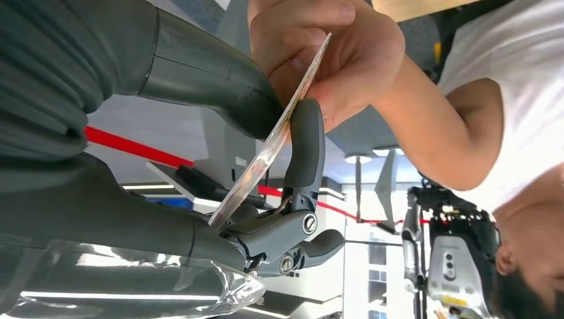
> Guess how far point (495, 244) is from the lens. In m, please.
1.593 meters
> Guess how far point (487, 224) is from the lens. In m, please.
1.649 meters
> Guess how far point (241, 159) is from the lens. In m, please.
1.294 meters
